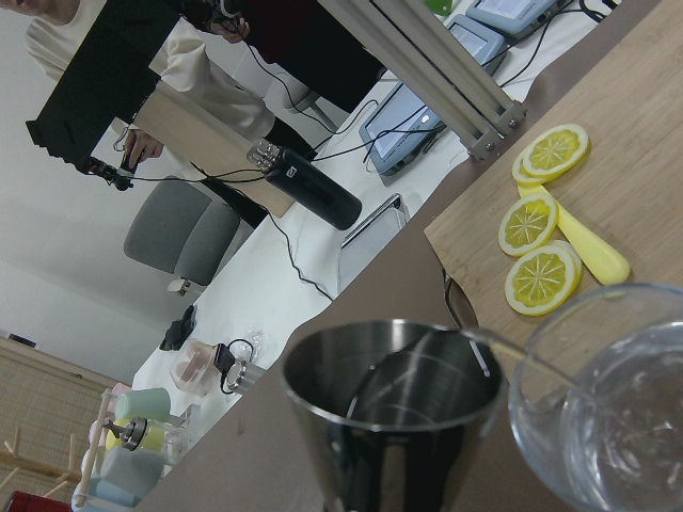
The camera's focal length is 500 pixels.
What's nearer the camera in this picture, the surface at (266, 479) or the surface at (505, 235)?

The surface at (505, 235)

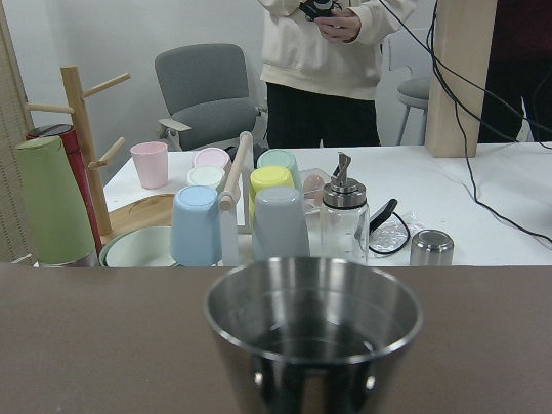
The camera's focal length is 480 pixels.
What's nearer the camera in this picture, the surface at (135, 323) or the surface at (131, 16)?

The surface at (135, 323)

